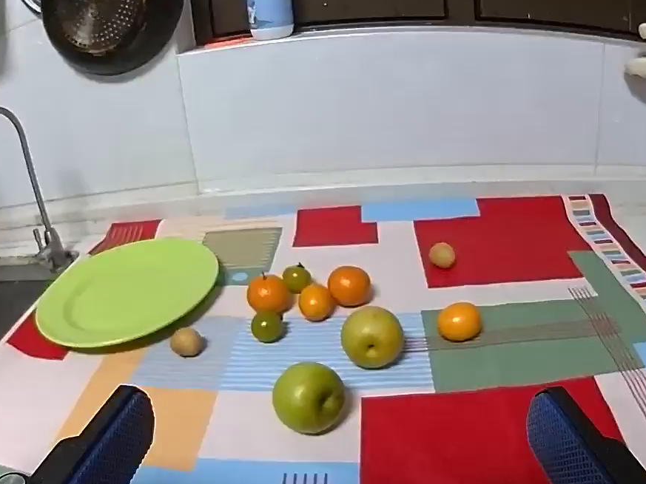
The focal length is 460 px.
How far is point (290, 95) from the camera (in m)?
0.582
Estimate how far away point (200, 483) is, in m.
0.269
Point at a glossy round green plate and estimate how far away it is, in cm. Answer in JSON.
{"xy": [127, 295], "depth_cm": 47.8}
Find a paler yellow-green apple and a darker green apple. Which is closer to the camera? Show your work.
Paler yellow-green apple: at (371, 336), depth: about 34.4 cm
Darker green apple: at (308, 397), depth: about 28.9 cm
Compare the depths: 28.9 < 34.4
Answer: darker green apple
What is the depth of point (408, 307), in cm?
43.7
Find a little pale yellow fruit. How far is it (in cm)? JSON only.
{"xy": [442, 255], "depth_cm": 48.8}
